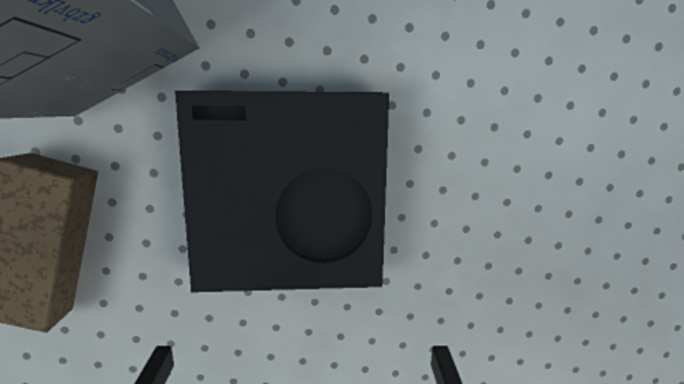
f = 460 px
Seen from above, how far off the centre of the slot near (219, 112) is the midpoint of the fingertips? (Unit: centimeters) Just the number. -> 9.0
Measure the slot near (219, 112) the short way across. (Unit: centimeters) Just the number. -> 0.6
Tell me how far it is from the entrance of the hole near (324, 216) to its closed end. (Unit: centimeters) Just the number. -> 0.6
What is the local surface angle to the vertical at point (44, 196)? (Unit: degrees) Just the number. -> 90
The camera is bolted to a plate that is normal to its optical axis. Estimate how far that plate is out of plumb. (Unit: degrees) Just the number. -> 78
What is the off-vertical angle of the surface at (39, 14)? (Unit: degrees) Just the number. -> 0
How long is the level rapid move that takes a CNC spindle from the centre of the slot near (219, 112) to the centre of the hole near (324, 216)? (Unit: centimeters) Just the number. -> 6.3
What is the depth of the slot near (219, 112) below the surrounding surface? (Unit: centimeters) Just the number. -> 0.7
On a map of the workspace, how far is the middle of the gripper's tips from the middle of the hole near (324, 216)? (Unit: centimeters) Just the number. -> 4.1
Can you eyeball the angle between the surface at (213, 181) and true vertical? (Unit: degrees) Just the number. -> 90
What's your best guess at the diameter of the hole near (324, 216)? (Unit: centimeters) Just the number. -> 4.4
